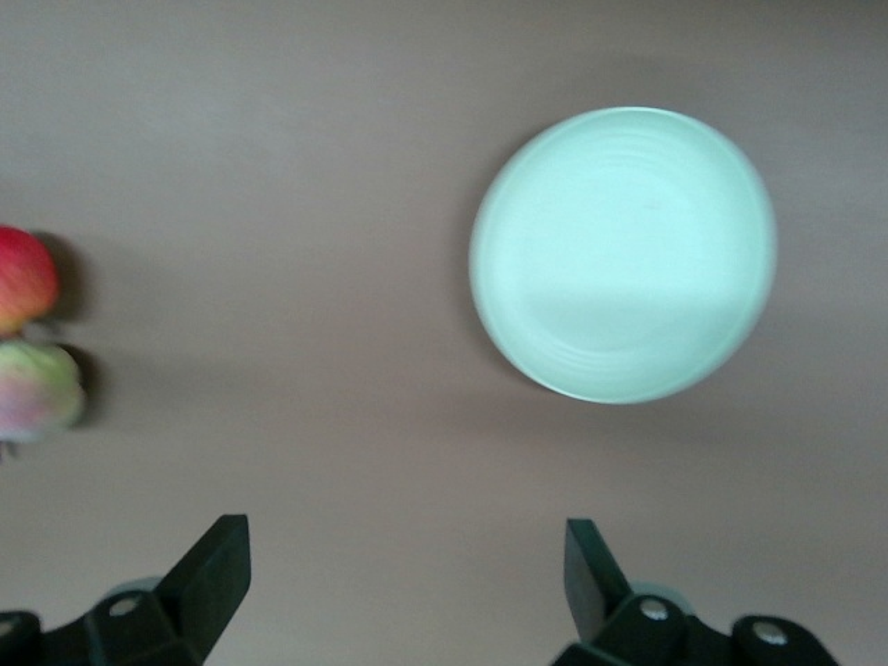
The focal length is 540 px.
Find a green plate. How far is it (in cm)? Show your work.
Pixel: (625, 254)
Edge pixels: (622, 107), (622, 403)
Apparent size = 403 - 107 = 296 px
True size ≈ 22.9 cm
Distance = focal length × true size / apparent size = 540 × 22.9 / 296 = 41.8 cm
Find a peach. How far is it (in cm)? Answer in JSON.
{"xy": [36, 390], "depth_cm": 42.0}
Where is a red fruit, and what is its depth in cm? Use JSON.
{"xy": [25, 278], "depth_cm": 40.1}
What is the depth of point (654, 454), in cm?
47.1
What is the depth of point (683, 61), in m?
0.399
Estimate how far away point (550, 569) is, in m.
0.500
